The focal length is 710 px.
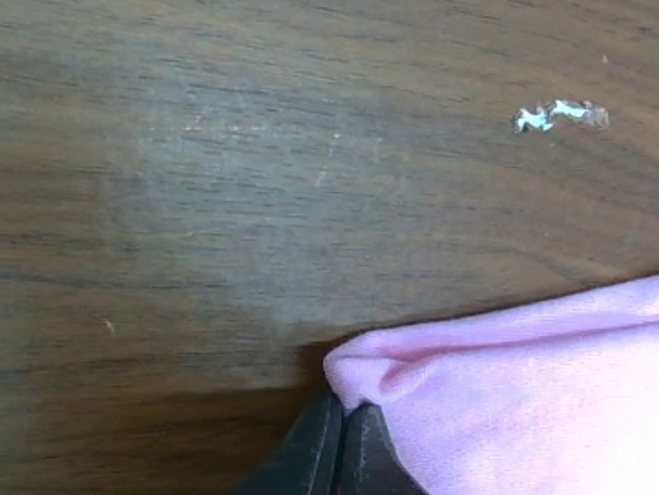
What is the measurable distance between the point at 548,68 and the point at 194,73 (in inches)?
3.14

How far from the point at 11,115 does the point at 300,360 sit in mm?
69

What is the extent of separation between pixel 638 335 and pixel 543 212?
43mm

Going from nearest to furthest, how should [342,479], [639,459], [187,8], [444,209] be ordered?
[342,479]
[187,8]
[444,209]
[639,459]

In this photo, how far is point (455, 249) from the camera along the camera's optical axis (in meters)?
0.158

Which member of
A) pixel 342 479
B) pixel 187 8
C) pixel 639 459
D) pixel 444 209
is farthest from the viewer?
pixel 639 459

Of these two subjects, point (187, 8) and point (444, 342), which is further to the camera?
point (444, 342)

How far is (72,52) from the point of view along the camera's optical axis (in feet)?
0.413

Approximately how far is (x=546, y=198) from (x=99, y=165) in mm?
98

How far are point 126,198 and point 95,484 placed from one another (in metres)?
0.054

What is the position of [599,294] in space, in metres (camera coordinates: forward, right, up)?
(0.172, 0.067, -0.012)

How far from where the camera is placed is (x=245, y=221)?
14.0 cm

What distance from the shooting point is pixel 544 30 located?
16.0cm

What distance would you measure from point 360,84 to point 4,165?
0.067 meters

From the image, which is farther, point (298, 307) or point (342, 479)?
point (298, 307)

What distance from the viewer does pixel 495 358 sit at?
160mm

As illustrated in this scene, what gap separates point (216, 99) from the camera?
13.5 centimetres

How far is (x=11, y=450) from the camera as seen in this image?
0.129 metres

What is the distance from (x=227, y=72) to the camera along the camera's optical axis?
136mm

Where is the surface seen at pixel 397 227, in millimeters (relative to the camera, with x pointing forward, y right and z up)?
(152, 15, 4)

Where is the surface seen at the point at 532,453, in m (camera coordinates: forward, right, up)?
(0.165, 0.049, -0.050)

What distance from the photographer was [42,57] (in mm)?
125
